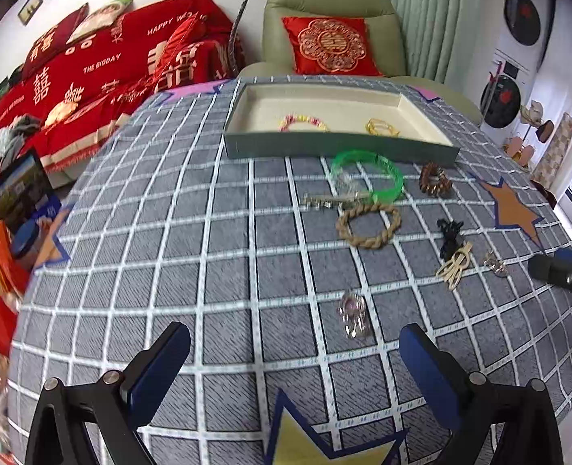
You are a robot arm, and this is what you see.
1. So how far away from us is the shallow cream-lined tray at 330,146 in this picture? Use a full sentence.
The camera is separated from the shallow cream-lined tray at 330,146 by 10.2 inches.
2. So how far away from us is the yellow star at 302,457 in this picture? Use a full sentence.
The camera is separated from the yellow star at 302,457 by 3.8 inches.
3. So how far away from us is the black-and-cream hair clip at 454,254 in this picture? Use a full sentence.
The camera is separated from the black-and-cream hair clip at 454,254 by 7.1 inches.
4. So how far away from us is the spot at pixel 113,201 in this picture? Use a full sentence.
The camera is separated from the spot at pixel 113,201 by 9.3 inches.
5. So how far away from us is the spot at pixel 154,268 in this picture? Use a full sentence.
The camera is separated from the spot at pixel 154,268 by 7.1 inches.
